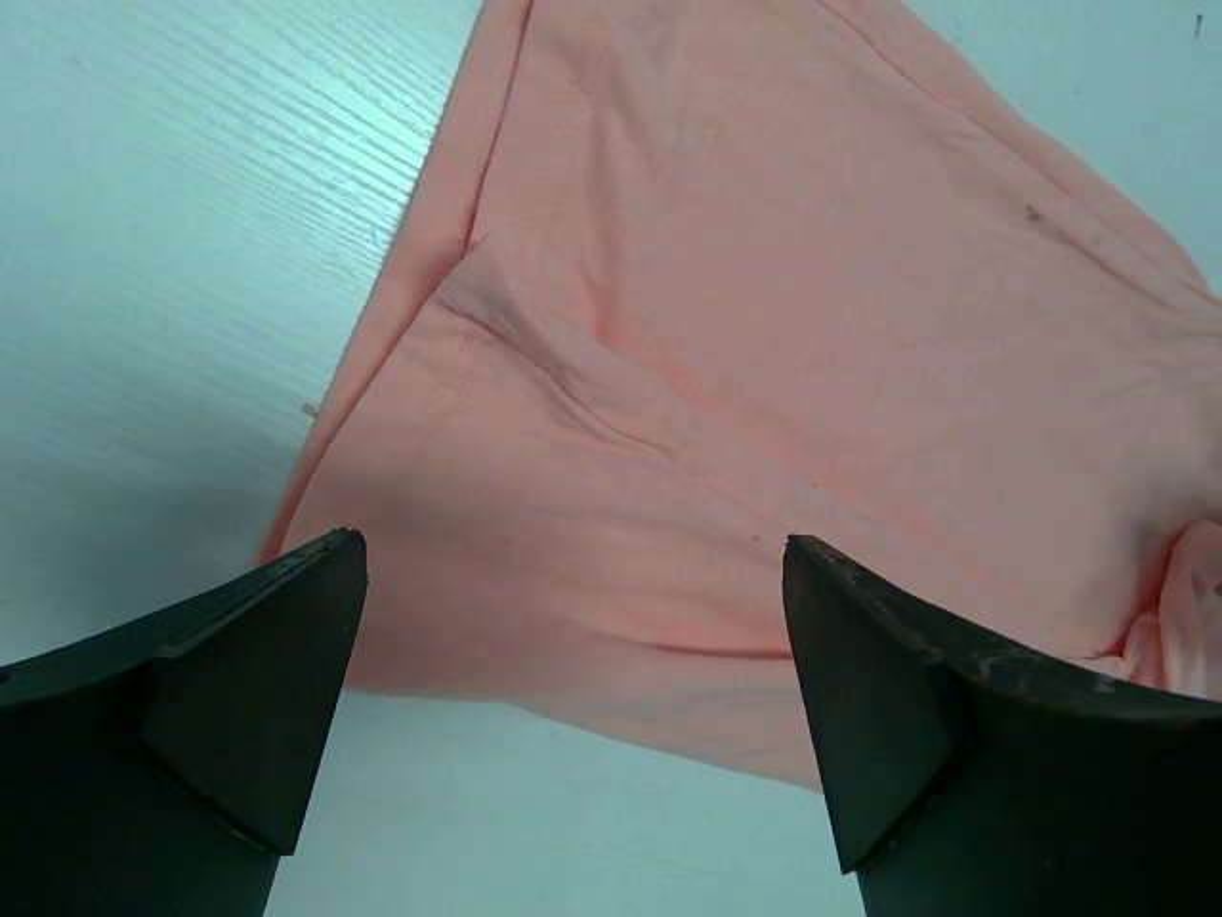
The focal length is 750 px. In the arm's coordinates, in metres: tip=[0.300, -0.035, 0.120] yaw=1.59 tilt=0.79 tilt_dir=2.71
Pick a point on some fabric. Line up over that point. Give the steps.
Fabric: pixel (739, 277)
Spot straight below the gripper: (450, 458)
Offset right in the image ≈ 0.106 m
Offset up in the image ≈ 0.060 m
Image right, in the arm's axes = (cos(yaw), sin(yaw)) = (cos(1.59), sin(1.59)) = (-0.019, 1.000)
Image up, in the arm's axes = (-sin(yaw), cos(yaw)) = (-1.000, -0.019)
Move = offset right * image right + offset up * image up = 0.106 * (-0.019, 1.000) + 0.060 * (-1.000, -0.019) = (-0.062, 0.105) m
New position = tip + move = (0.300, -0.035) + (-0.062, 0.105) = (0.238, 0.070) m
Length of the move = sqrt((-0.062)^2 + 0.105^2) = 0.122 m
Already lined up (within 0.02 m)? 0.122 >= 0.02, so no
